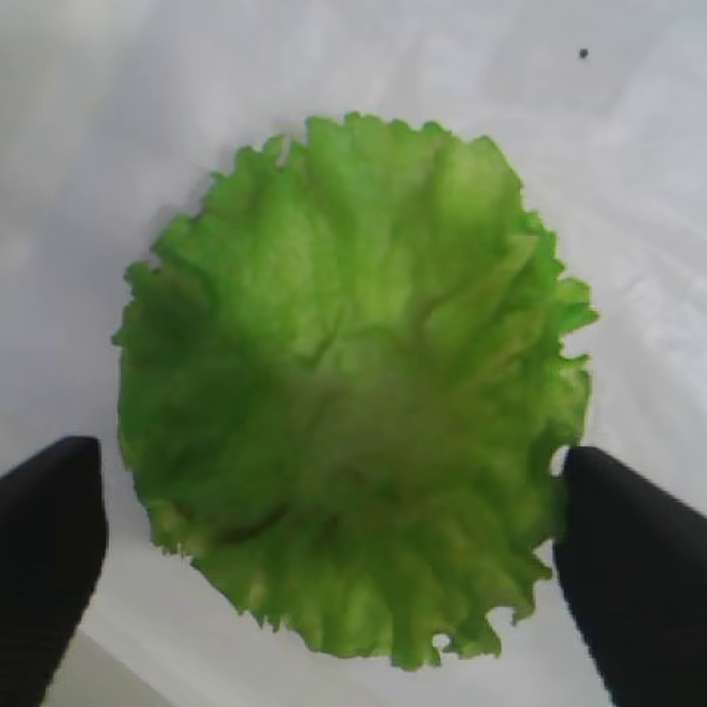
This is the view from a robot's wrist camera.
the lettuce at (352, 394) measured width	4 inches.
